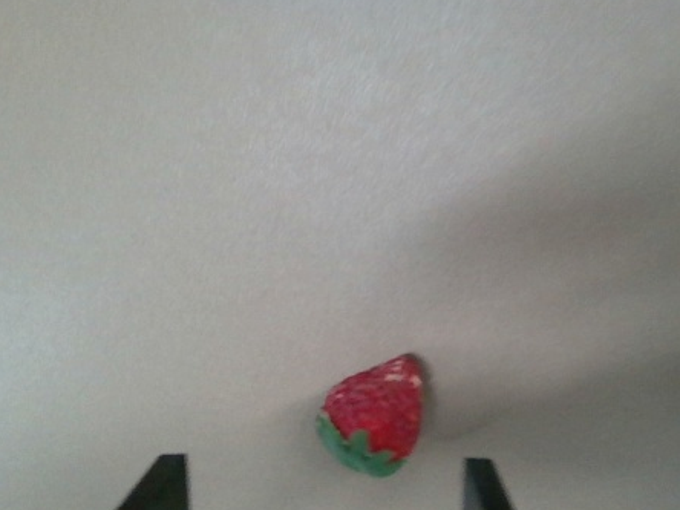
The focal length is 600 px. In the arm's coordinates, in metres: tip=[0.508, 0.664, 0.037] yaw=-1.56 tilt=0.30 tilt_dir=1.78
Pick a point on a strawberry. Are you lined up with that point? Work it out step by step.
Strawberry: pixel (375, 417)
Going straight down, the gripper lands at: (351, 447)
Gap right in the picture ≈ 0.007 m
Gap up in the picture ≈ 0.009 m
Picture right, in the arm's axes = (cos(yaw), sin(yaw)) = (cos(-1.56), sin(-1.56)) = (0.011, -1.000)
Picture up, in the arm's axes = (-sin(yaw), cos(yaw)) = (1.000, 0.011)
Move = gap right × picture right + gap up × picture up = 0.007 × (0.011, -1.000) + 0.009 × (1.000, 0.011) = (0.009, -0.007) m
Goal = tip + move = (0.508, 0.664) + (0.009, -0.007) = (0.517, 0.657) m
Distance to move = √(0.009² + (-0.007)²) = 0.011 m
Lined up (within 0.02 m)? 0.011 < 0.02, so yes
